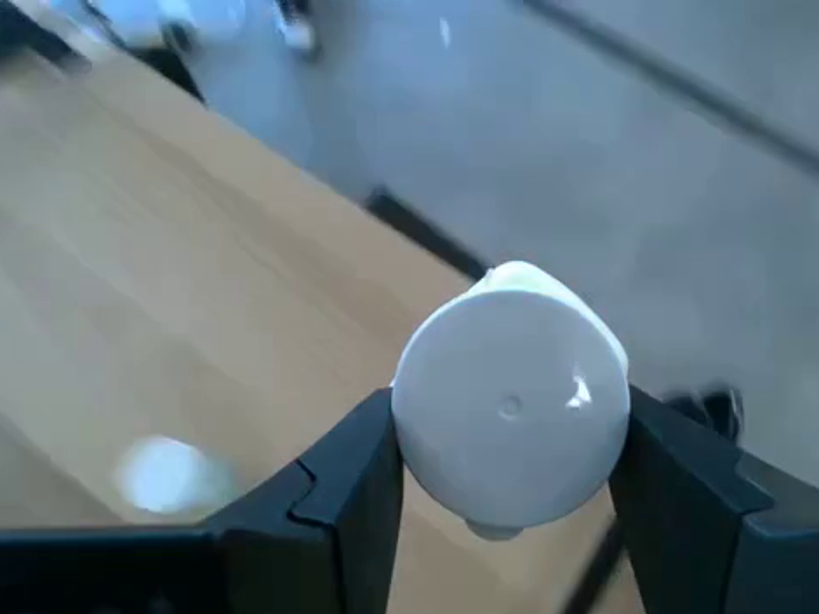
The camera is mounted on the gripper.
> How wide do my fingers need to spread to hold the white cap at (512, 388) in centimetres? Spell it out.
Four centimetres.
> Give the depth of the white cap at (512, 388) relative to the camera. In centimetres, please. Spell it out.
Nine centimetres.
